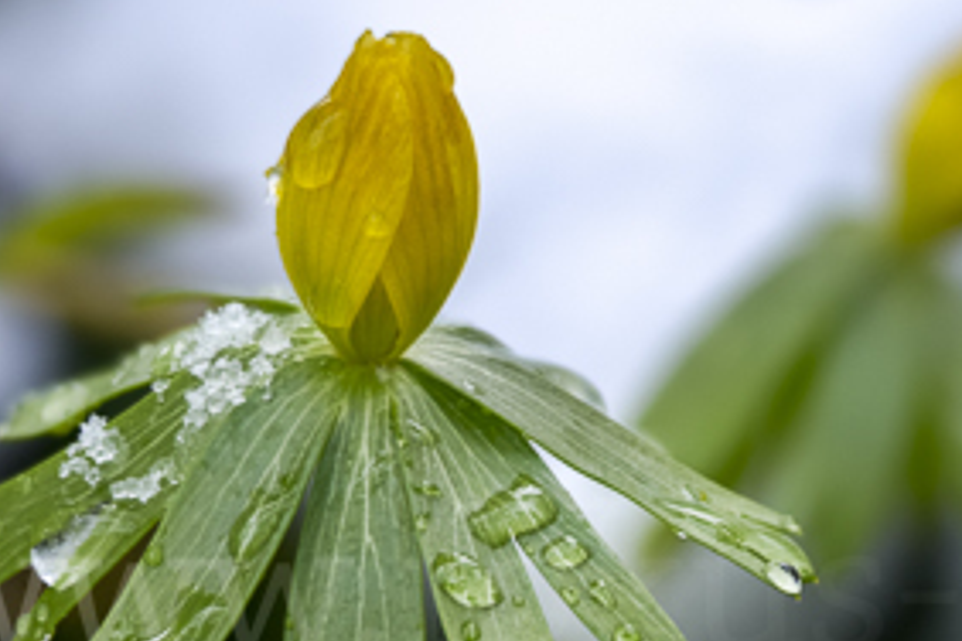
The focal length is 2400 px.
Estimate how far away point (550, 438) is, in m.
0.11
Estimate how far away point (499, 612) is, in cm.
10.6
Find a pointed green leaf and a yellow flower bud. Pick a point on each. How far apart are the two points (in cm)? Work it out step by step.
Pointed green leaf: at (353, 639), depth ≈ 10.6 cm
Yellow flower bud: at (380, 199), depth ≈ 11.2 cm
Difference in the image plane ≈ 2.0 cm
Depth difference = 11.2 − 10.6 = 0.6 cm
Distance = √(difference in the image plane² + depth difference²) = √(2.0² + 0.6²) = 2.1 cm
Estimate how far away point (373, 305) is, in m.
0.11
